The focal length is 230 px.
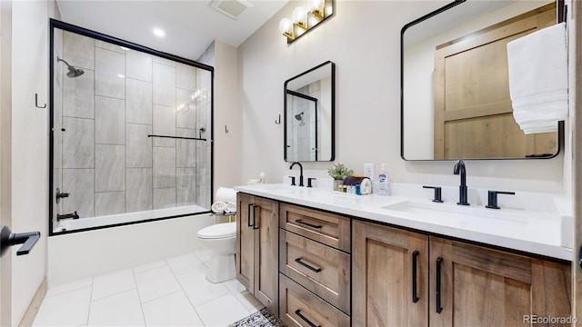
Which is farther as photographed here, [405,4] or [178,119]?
[178,119]

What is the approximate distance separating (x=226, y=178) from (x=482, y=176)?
253 cm

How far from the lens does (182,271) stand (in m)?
2.20

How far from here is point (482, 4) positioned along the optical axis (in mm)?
1140

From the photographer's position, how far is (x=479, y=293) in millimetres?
675

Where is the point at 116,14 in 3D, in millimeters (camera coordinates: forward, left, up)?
(2375, 1798, 1545)

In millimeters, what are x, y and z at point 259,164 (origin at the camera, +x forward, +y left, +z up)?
(2625, 358, -16)

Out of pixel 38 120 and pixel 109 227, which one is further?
pixel 109 227

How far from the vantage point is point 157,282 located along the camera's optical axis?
198 cm

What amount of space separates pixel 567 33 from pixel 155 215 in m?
3.41

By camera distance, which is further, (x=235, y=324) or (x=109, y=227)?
(x=109, y=227)

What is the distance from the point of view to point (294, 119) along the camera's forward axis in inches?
86.3

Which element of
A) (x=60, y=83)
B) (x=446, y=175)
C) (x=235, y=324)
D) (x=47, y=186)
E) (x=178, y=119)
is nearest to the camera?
(x=446, y=175)

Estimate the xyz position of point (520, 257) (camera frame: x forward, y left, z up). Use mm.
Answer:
(610, -609, -250)

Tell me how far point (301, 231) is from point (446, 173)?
841 millimetres

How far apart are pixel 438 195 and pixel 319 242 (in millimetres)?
664

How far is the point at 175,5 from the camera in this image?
2.26 meters

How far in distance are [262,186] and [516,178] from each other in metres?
1.62

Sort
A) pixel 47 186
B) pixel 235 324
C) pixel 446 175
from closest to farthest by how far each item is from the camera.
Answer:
pixel 446 175 → pixel 235 324 → pixel 47 186

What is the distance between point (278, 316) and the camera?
1.39m

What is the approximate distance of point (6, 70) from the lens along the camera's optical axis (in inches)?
23.0

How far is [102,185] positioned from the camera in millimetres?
2869

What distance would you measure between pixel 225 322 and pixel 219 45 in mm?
2931
